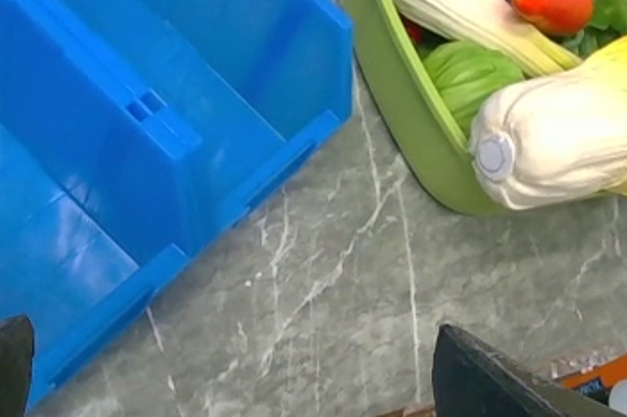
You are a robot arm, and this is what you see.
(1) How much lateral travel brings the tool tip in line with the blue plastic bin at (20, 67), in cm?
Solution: left: 12.6 cm
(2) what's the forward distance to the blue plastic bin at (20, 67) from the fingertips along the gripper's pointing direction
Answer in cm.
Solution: 23.6 cm
